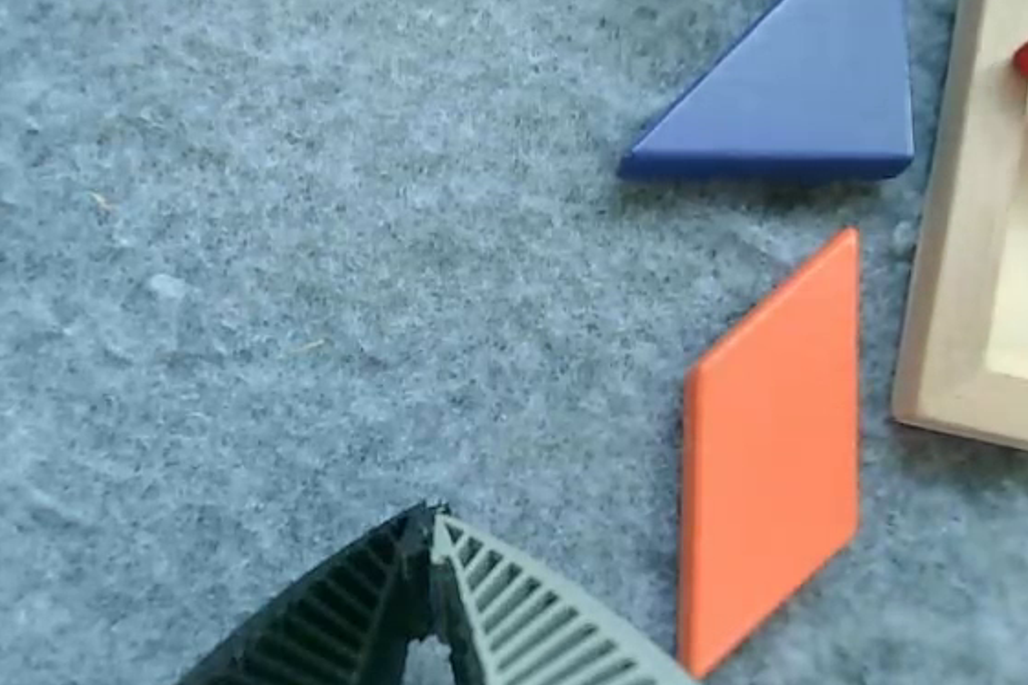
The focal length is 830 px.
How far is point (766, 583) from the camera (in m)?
0.126
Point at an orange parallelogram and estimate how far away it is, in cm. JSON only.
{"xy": [772, 453], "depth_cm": 12.7}
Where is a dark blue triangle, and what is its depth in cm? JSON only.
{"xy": [809, 88], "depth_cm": 13.1}
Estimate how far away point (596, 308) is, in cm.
13.7
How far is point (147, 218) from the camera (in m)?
0.138
